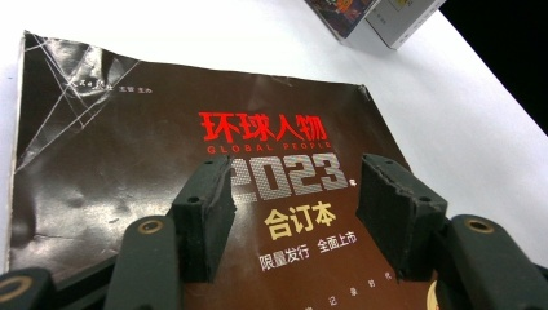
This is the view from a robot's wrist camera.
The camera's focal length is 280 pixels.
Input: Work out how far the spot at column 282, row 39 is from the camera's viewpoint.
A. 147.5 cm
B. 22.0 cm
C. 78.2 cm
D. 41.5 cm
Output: B.
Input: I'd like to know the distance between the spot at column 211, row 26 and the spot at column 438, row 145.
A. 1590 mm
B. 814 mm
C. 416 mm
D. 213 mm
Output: D.
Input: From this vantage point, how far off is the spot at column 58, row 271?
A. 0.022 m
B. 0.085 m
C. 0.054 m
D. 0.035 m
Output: B.
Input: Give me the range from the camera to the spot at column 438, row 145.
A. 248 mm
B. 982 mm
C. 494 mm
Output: A.
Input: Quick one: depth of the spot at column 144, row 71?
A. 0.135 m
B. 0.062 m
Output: A.
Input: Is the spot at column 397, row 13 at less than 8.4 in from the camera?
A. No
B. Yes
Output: A.
